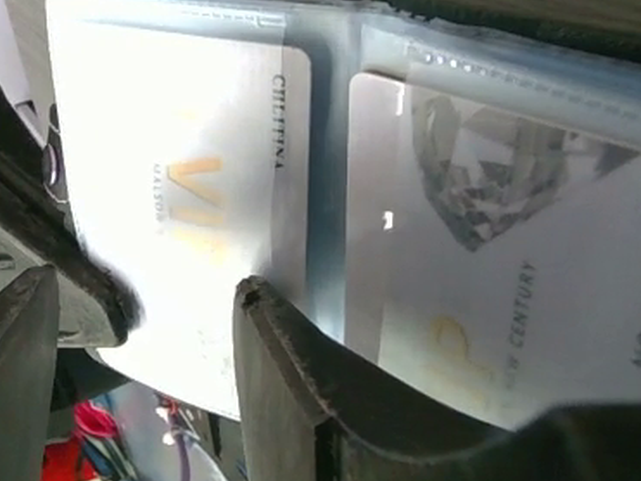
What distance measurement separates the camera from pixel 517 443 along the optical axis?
0.145ft

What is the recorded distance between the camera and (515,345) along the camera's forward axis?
0.424 ft

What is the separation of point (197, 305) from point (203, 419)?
1.014ft

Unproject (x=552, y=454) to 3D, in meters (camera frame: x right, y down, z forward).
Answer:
(0.011, 0.011, 0.041)

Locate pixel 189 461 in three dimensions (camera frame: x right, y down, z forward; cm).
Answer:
(-9.6, 15.9, 54.2)

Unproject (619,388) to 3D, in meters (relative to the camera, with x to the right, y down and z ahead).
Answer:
(0.042, 0.021, 0.120)

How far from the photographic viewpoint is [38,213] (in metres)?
0.175

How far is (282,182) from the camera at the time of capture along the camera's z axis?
0.140 m

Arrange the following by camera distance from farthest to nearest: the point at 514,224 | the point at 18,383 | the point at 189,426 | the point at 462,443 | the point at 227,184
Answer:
1. the point at 189,426
2. the point at 227,184
3. the point at 514,224
4. the point at 18,383
5. the point at 462,443

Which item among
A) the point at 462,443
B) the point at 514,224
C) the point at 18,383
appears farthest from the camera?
the point at 514,224

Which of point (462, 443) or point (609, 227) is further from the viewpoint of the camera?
point (609, 227)

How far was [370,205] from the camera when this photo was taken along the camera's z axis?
0.139m

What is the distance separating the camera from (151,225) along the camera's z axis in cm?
15.4

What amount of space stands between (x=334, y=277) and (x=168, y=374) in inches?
1.92

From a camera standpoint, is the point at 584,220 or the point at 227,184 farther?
the point at 227,184

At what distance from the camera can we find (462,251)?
130 millimetres

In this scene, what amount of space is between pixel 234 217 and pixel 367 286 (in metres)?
0.028

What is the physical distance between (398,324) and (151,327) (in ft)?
0.186

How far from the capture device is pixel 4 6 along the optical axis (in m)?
0.595

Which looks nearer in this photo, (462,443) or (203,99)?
(462,443)

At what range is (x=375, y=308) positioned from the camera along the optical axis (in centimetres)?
14.7
